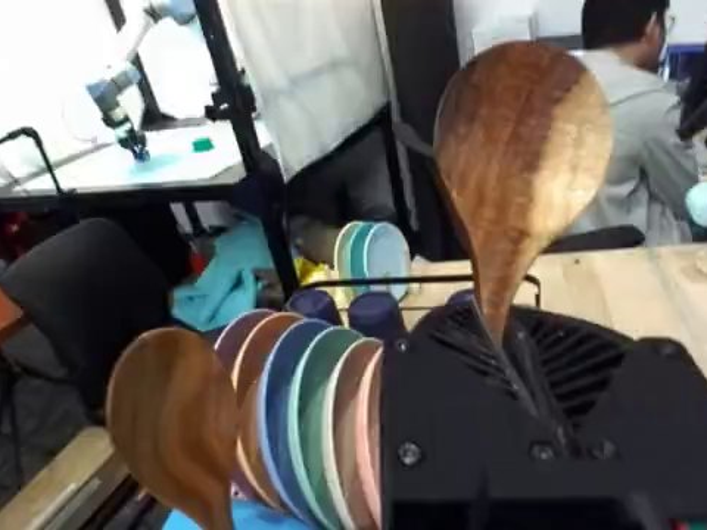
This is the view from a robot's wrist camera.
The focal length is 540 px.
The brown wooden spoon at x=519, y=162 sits 16.7 cm from the camera.
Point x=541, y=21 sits 199.4 cm from the camera.
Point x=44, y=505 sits 163.3 cm from the camera.
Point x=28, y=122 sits 214.6 cm from the camera.
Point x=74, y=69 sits 222.6 cm from the camera.
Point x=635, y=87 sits 123.4 cm from the camera.
